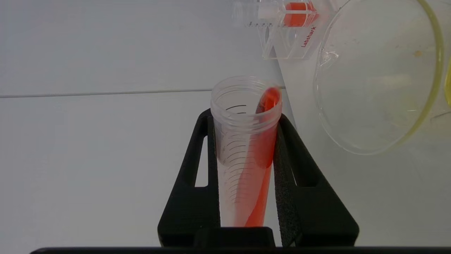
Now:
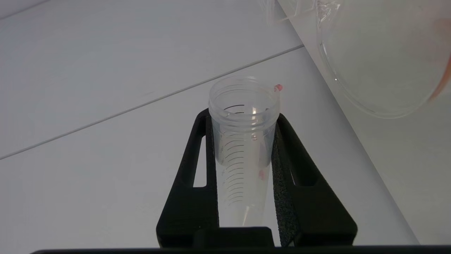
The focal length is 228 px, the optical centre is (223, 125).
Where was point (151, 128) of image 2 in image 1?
[119, 118]
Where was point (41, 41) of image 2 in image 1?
out of view
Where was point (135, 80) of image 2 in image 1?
[117, 66]
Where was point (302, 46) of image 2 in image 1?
[283, 87]
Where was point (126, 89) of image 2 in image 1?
[105, 72]
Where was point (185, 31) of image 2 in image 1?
[182, 39]
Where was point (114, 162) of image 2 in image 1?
[66, 141]
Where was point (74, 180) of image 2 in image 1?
[10, 149]
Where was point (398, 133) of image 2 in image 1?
[346, 185]
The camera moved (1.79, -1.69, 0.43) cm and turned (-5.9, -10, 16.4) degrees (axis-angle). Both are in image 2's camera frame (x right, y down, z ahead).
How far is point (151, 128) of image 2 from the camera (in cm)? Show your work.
Match in image 1: (119, 118)
Lens distortion: small
With the camera's turn undone = (119, 118) rotated by (5.9, 10, -16.4) degrees = (162, 118)
Shift in x = 162 - 151 = 11 px
Pixels from centre = 162 - 223 = -61 px
Depth = (focal length * move right - pixels from centre * move ahead) / shift = (228 * 1.79 - (-61) * 0.43) / 11 = (408.12 - (-26.23)) / 11 = 434.35 / 11 = 39.5 cm
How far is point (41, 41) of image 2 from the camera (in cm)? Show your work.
Match in image 1: out of view, so can't triangulate
Estimated depth ~ 48.7 cm
